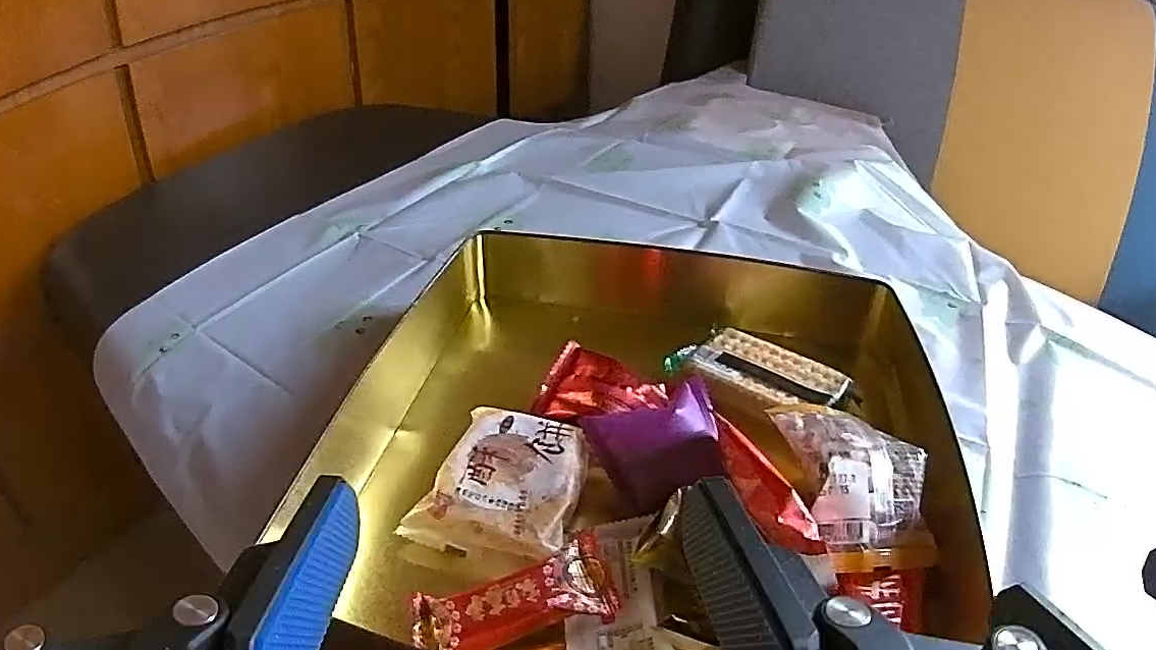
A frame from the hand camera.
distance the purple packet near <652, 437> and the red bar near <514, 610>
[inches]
4.0

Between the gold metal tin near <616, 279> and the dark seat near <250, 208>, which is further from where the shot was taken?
dark seat

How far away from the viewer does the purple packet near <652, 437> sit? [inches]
10.8

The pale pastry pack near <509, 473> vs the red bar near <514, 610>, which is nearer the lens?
red bar

